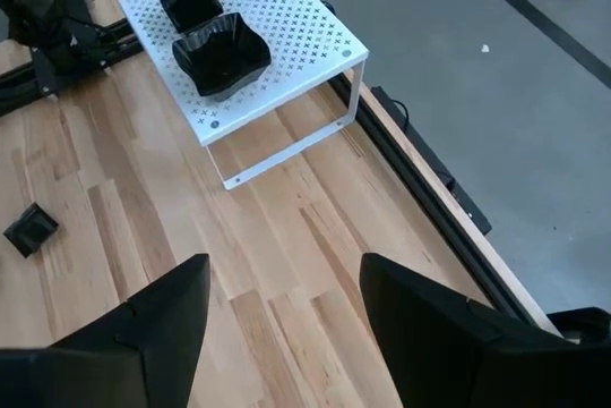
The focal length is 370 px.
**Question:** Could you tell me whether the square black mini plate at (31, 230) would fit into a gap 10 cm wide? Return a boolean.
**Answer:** True

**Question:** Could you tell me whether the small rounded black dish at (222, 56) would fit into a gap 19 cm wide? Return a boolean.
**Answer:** True

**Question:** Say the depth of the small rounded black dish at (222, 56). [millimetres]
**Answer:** 424 mm.

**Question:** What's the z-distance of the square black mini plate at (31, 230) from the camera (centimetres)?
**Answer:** Roughly 52.3 cm.

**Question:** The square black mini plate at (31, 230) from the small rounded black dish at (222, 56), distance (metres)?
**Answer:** Best guess: 0.367 m.

